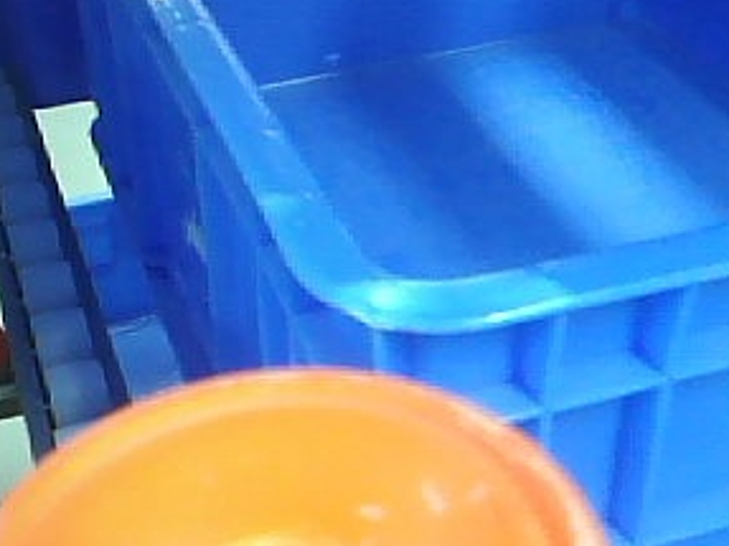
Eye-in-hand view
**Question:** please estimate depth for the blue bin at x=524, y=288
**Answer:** roughly 225 mm

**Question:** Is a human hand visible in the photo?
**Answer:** No, no human hand is visible.

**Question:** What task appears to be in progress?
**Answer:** Possibly moving items into or out of a crate.

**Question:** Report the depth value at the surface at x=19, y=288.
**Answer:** roughly 532 mm

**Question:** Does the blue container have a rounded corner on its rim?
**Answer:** Yes, the rim of the blue container curves around at its corner.

